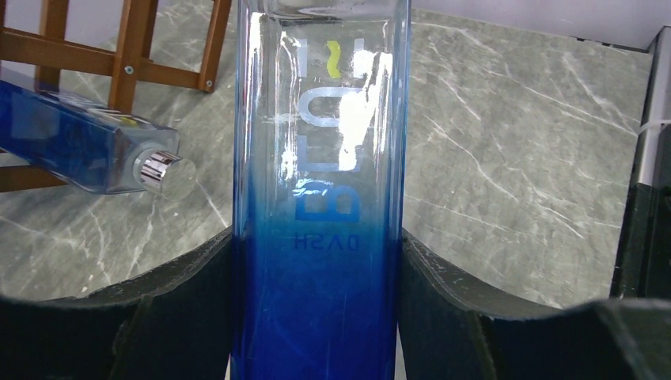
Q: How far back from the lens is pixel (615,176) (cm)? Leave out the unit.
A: 30.2
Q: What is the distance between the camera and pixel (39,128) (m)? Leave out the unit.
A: 0.271
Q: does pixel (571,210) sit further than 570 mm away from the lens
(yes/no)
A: no
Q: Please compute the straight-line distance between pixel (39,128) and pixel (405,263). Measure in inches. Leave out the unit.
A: 12.4
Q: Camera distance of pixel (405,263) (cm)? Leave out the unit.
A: 10.8
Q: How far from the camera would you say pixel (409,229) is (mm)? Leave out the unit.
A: 291
